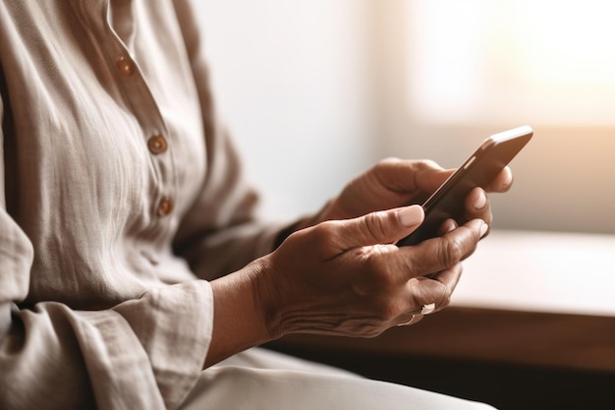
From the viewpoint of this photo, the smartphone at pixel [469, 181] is 74.5 cm away.
